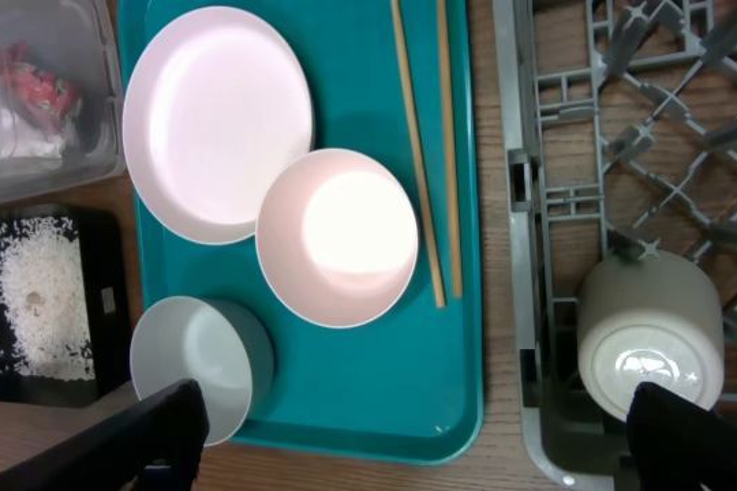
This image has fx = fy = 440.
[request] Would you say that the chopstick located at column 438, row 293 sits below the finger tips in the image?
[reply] no
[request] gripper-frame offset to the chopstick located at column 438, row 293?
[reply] 1.5 cm to the right; 9.3 cm down; 20.2 cm forward
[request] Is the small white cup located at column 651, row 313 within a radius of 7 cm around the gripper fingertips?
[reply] no
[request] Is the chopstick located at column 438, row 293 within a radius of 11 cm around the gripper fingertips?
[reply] no
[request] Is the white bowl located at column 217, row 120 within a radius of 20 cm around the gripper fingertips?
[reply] no
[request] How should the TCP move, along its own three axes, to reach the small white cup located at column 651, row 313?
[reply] 9.8 cm to the right; 3.1 cm down; 8.4 cm forward
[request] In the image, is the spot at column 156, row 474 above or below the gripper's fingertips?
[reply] below
